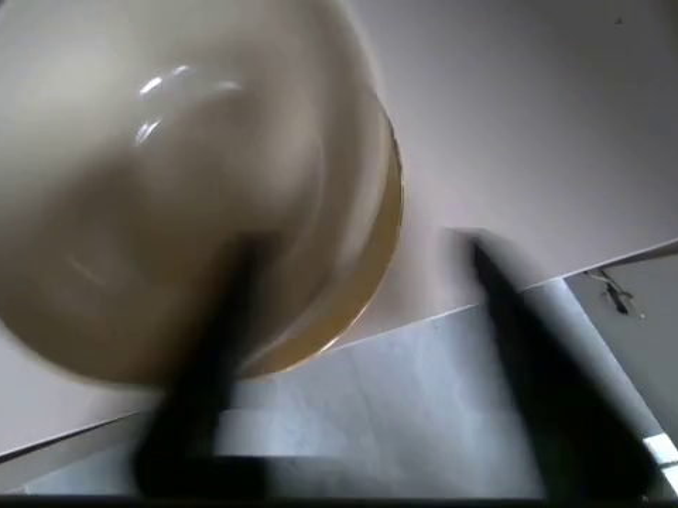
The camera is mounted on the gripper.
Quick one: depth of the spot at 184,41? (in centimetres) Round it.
17 cm
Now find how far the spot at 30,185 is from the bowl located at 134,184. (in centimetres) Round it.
4 cm
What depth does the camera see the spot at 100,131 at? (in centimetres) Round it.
18 cm
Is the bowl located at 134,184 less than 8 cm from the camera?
No
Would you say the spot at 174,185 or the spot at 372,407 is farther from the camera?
The spot at 372,407
